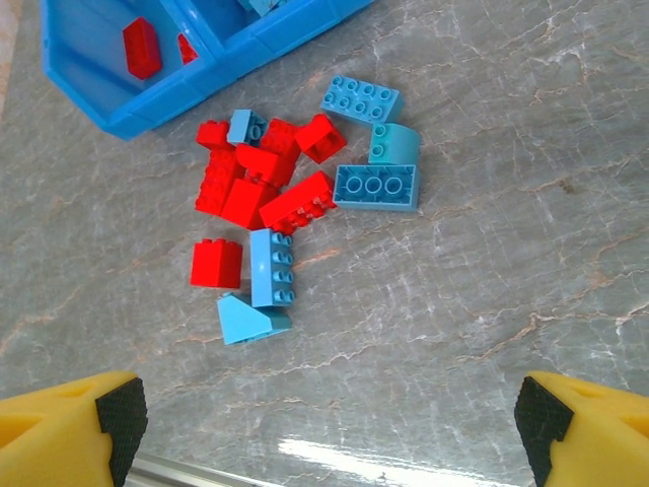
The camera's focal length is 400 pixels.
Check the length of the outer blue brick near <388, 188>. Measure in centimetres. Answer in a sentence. From one end to the other, the outer blue brick near <388, 188> is roughly 6.7 cm.
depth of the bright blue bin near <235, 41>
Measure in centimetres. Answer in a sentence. The range from the camera to the bright blue bin near <235, 41> is 34.7 cm.
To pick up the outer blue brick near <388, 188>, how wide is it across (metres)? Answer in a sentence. The estimated width of the outer blue brick near <388, 188> is 0.035 m.
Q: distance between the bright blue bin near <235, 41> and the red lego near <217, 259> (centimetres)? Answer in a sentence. Measured in 3D, the distance from the bright blue bin near <235, 41> to the red lego near <217, 259> is 19.3 cm.
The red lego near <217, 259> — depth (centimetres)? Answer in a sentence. Looking through the camera, the red lego near <217, 259> is about 34.6 cm away.
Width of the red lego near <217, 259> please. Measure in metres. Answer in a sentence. The width across the red lego near <217, 259> works out to 0.043 m.
